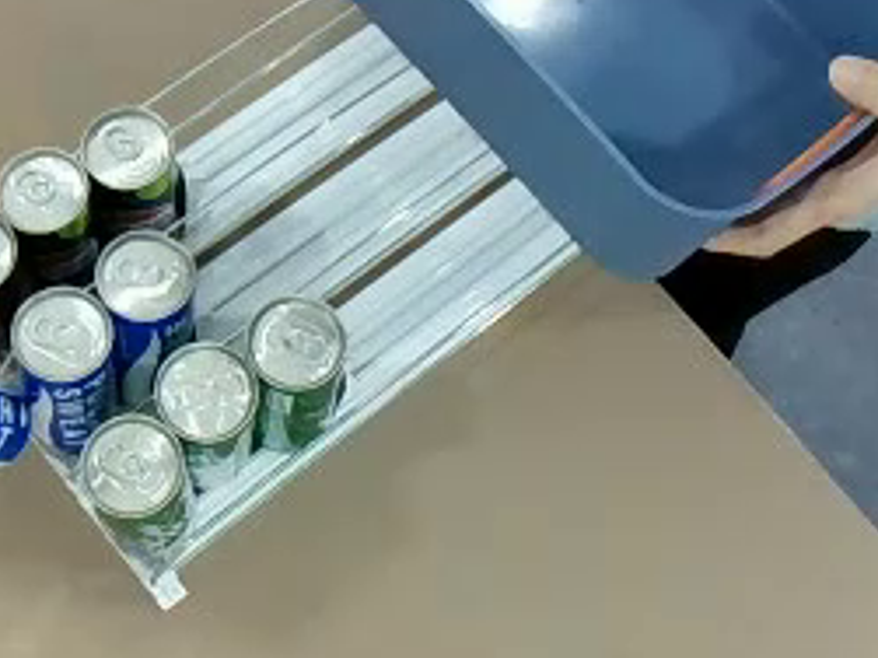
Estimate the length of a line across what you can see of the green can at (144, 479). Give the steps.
Real size ≈ 5.1 cm
Endpoints: (102, 522), (176, 448)
Apparent size = sqrt((176 - 102)^2 + (522 - 448)^2) = 105 px
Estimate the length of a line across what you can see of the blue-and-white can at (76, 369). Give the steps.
Real size ≈ 4.4 cm
Endpoints: (27, 373), (114, 367)
Apparent size = sqrt((114 - 27)^2 + (373 - 367)^2) = 87 px
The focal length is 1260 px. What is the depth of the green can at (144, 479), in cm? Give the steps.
Distance from the camera = focal length * real size / apparent size = 1260 * 5.1 / 105 = 61.2 cm
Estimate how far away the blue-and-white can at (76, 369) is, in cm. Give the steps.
Distance from the camera = focal length * real size / apparent size = 1260 * 4.4 / 87 = 63.7 cm
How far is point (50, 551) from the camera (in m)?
0.730
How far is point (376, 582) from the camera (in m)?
0.740
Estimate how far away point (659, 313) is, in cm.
80.7
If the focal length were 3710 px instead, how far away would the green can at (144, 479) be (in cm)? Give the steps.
Distance from the camera = focal length * real size / apparent size = 3710 * 5.1 / 105 = 180.2 cm
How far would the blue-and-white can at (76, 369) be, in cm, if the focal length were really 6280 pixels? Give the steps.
Distance from the camera = focal length * real size / apparent size = 6280 * 4.4 / 87 = 317.6 cm
